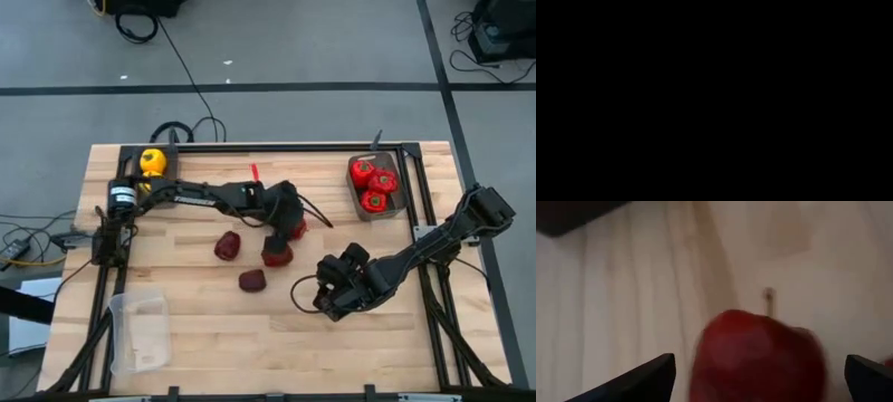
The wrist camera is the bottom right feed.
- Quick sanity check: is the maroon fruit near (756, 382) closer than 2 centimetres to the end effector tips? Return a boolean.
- True
